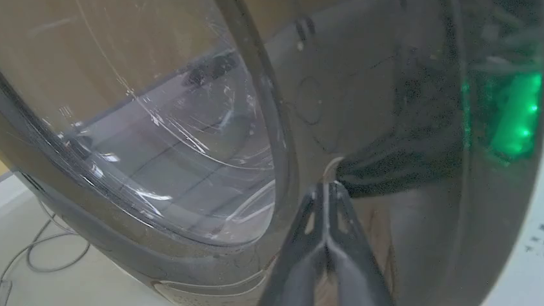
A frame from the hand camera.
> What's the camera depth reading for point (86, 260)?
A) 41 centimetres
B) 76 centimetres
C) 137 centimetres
B) 76 centimetres
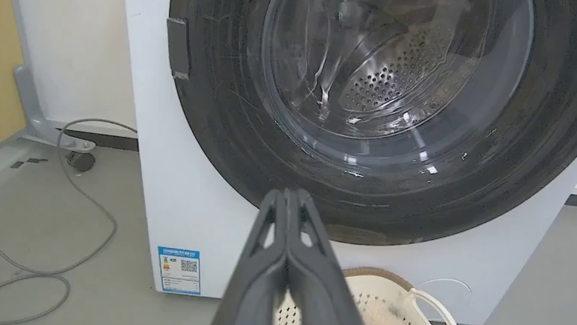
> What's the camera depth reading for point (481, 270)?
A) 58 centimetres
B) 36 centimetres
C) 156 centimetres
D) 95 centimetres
A) 58 centimetres
